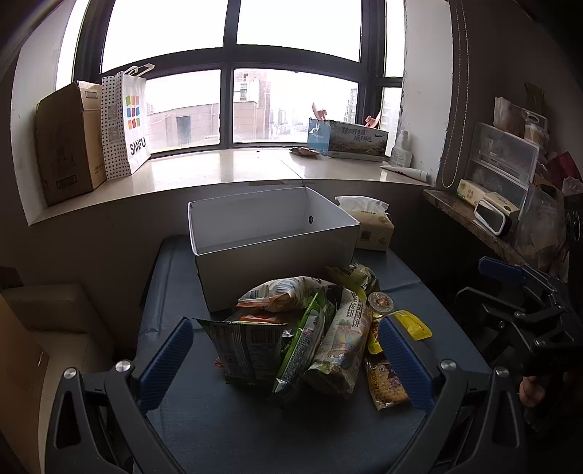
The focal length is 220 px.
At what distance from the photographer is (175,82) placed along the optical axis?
0.702 metres

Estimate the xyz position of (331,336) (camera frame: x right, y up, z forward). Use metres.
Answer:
(0.056, -0.107, 0.269)

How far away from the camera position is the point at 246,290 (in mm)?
360

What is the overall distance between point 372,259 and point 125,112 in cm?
93.0

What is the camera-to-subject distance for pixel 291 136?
1.029 metres

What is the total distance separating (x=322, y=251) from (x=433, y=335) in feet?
0.861

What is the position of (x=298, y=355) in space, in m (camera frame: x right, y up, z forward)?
(0.011, -0.108, 0.219)

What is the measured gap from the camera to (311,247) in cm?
36.9

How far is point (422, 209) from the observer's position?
2.426 ft

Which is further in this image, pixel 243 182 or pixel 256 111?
pixel 256 111

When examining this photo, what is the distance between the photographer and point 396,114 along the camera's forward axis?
0.846 metres

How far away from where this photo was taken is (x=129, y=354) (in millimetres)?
747

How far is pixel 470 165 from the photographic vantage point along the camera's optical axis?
658 millimetres

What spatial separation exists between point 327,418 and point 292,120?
1152 millimetres

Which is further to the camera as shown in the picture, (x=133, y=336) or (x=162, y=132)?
(x=162, y=132)

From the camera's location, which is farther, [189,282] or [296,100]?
[296,100]

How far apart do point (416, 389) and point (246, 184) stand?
1.764 ft
